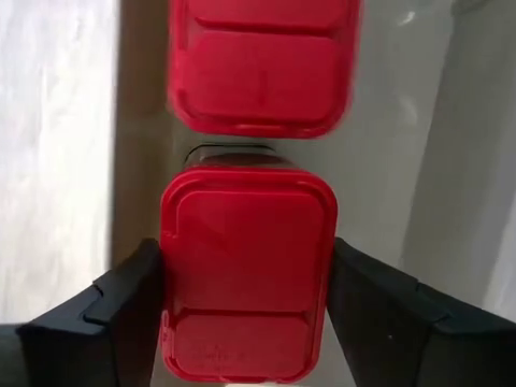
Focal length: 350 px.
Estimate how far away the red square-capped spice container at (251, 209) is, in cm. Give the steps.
True span ≈ 4.4 cm
Edge pixels: (166, 262), (329, 268)
Span in the image = √((329 - 166)² + (268 - 262)²) = 163 px
Distance = focal length · true span / span in the image = 350 · 4.4 / 163 = 9.4 cm
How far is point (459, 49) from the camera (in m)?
0.16
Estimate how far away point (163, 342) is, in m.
0.10
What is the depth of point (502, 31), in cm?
13.5
